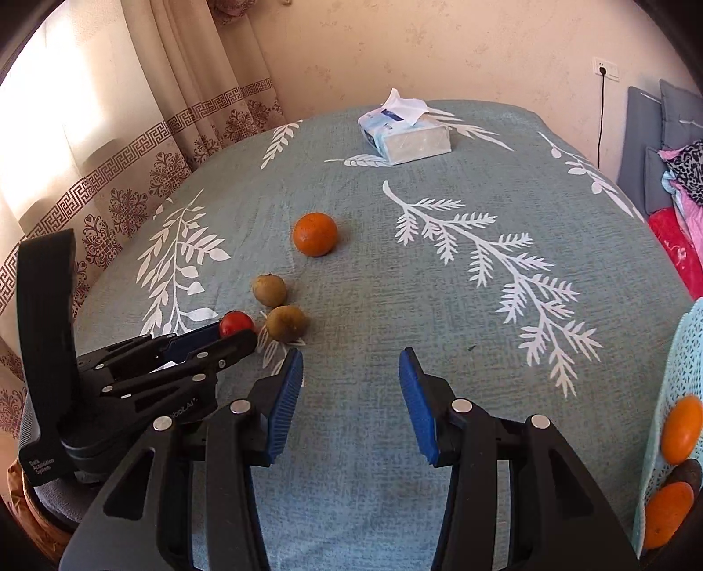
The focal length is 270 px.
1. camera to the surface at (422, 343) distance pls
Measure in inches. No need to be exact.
6in
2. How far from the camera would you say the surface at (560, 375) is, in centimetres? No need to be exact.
12cm
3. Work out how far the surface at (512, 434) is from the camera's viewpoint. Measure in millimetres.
66mm
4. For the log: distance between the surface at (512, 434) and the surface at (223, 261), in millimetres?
294mm
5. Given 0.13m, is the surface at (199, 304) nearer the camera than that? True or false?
false
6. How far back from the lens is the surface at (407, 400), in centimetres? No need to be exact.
10cm
